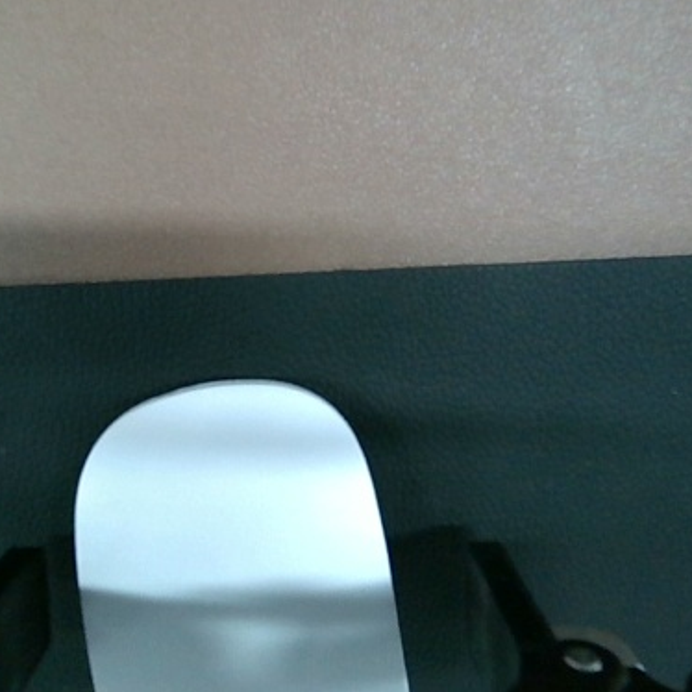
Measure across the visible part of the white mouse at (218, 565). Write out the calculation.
Actual size: about 6.1 cm
Opposite edges: (79, 585), (385, 542)
Size in the image = sqrt((385 - 79)^2 + (585 - 542)^2) = 309 px
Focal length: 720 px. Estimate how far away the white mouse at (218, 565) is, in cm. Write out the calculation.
Depth = focal length * actual size / size in the image = 720 * 6.1 / 309 = 14.2 cm
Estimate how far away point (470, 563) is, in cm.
14.0
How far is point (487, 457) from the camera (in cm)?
15.2
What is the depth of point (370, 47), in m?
0.138
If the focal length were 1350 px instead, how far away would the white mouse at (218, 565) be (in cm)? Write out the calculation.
Depth = focal length * actual size / size in the image = 1350 * 6.1 / 309 = 26.7 cm
